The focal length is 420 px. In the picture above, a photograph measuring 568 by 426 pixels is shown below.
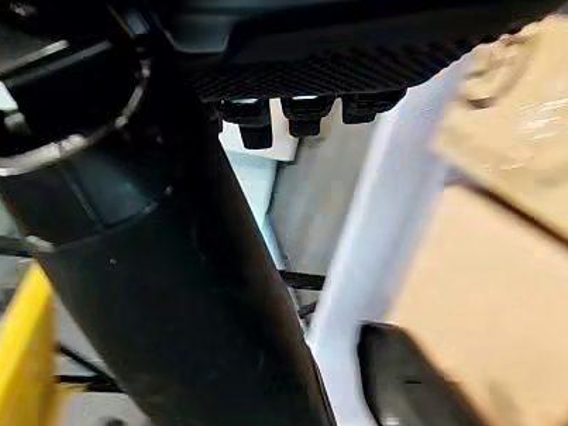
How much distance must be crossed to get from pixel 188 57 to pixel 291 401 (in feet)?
0.218

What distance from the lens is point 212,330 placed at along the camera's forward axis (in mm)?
70

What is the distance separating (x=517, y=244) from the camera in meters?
0.344

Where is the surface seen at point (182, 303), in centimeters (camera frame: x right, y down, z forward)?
(-1.6, 1.4, 6.6)

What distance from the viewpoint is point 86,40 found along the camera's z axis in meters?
0.053

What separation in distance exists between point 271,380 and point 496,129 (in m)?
0.347

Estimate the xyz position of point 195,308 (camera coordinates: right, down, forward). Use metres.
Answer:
(-0.014, 0.015, 0.067)

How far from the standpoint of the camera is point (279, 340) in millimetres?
79

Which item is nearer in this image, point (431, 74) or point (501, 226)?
point (431, 74)

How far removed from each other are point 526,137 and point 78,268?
13.84 inches

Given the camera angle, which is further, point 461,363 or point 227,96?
point 461,363

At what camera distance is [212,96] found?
0.086m

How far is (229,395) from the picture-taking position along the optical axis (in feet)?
0.250

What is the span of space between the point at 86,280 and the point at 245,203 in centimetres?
2.9

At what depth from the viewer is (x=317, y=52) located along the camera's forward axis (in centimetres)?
6.5

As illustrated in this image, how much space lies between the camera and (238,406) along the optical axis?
0.078 metres

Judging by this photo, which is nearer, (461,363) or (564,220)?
(564,220)
